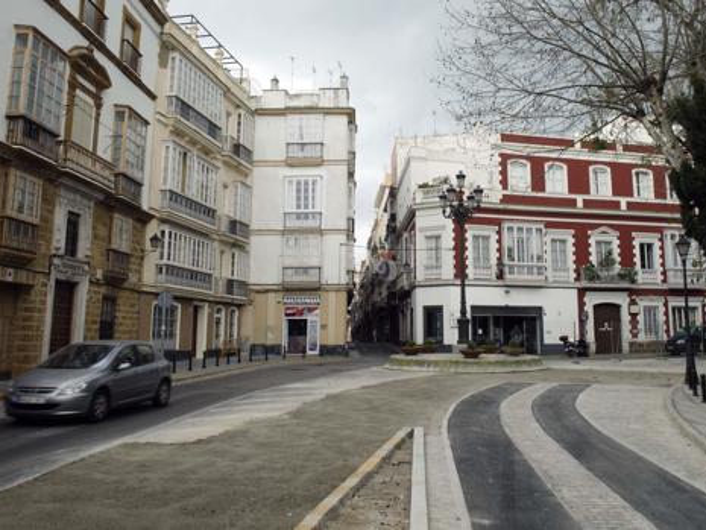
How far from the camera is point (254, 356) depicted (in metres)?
32.6

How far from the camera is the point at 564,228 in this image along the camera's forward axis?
33.6 m

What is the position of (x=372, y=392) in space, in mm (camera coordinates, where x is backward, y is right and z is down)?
(-14774, 525, 3325)

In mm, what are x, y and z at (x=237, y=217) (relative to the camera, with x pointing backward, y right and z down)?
(-32851, -6574, -2694)

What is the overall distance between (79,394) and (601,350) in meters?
30.5

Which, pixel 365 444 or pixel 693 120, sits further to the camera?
pixel 693 120

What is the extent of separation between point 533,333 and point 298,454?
27953 mm

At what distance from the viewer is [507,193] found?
33442mm

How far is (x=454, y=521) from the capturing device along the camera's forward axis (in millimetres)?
5038

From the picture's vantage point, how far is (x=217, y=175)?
1223 inches

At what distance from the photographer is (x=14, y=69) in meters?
16.1

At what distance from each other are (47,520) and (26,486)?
51.2 inches

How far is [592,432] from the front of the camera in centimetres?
965

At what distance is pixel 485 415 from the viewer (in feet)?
37.1

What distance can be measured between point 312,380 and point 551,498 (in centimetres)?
1299

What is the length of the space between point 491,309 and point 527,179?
830 centimetres

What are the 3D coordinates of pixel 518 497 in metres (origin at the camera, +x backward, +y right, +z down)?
(-5.84, 1.73, 2.43)

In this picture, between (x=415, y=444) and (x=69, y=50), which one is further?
(x=69, y=50)

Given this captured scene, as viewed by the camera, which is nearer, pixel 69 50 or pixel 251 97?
pixel 69 50

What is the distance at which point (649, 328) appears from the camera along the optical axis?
33585mm

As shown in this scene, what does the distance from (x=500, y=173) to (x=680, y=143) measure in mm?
20066

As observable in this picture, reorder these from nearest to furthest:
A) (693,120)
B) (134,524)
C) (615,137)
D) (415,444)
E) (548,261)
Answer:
(134,524), (415,444), (693,120), (615,137), (548,261)

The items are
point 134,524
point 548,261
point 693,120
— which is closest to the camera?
point 134,524
